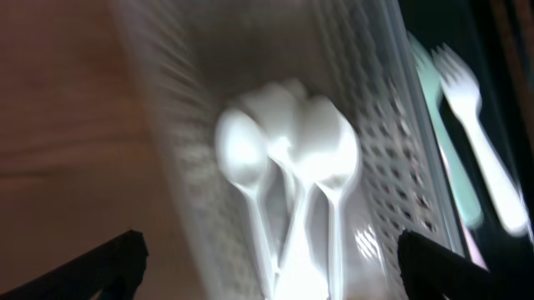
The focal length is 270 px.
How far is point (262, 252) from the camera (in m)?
0.22
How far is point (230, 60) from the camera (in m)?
0.21
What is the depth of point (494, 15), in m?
0.20
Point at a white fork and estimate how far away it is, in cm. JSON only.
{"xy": [459, 80], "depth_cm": 20.8}
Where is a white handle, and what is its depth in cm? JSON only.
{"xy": [512, 215], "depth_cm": 22.0}
